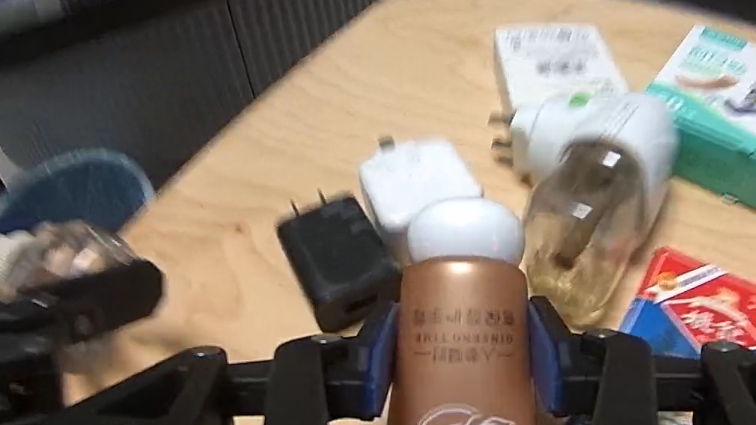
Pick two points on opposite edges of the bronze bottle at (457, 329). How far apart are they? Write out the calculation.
True span ≈ 2.9 cm
Edge pixels: (397, 329), (528, 329)
Span in pixels = 528 - 397 = 131 px
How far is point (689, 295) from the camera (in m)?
0.166
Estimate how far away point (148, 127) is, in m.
0.444
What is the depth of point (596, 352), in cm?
9.7
